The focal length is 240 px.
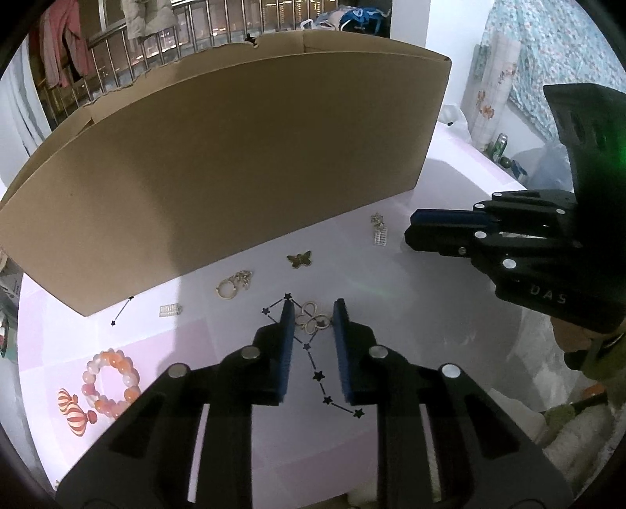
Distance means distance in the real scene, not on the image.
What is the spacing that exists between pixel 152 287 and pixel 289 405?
0.119 m

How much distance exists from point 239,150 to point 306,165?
3.8cm

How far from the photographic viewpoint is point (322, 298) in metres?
0.137

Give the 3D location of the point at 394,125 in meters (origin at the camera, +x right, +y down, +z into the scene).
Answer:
(0.047, -0.073, 0.123)

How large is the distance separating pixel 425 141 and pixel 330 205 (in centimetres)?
8.5

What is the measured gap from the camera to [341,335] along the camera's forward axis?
9.2 cm

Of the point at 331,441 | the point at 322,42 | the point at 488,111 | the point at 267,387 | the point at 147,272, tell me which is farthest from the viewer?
the point at 488,111

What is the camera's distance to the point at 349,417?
0.099 meters

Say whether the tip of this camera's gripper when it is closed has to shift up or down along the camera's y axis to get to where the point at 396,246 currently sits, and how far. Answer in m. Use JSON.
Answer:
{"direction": "up", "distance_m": 0.037}

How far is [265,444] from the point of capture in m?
0.090

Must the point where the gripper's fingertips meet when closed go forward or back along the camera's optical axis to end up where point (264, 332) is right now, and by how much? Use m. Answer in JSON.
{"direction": "back", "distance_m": 0.038}

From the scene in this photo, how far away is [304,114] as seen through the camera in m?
0.096

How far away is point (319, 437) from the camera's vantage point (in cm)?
9.3

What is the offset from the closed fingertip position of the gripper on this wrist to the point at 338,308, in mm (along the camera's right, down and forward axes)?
(12, -6, -17)

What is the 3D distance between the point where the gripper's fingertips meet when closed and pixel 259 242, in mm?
59

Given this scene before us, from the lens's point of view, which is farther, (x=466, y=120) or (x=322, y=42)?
(x=466, y=120)

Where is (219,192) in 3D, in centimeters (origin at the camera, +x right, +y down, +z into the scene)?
(-4.7, -2.8, 11.0)

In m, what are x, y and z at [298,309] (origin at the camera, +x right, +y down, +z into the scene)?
(-0.009, 0.034, 0.133)

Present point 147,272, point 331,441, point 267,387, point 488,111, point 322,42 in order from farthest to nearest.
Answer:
point 488,111
point 322,42
point 147,272
point 331,441
point 267,387

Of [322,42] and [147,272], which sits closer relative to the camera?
[147,272]

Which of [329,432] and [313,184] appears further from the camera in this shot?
[313,184]

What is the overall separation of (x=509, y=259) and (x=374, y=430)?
0.107 m

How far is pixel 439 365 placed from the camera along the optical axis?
0.111 m

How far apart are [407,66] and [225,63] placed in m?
0.228

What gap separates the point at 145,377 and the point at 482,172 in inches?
14.07

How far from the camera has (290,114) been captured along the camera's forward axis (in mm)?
94

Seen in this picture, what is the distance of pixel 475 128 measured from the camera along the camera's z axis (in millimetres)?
1073
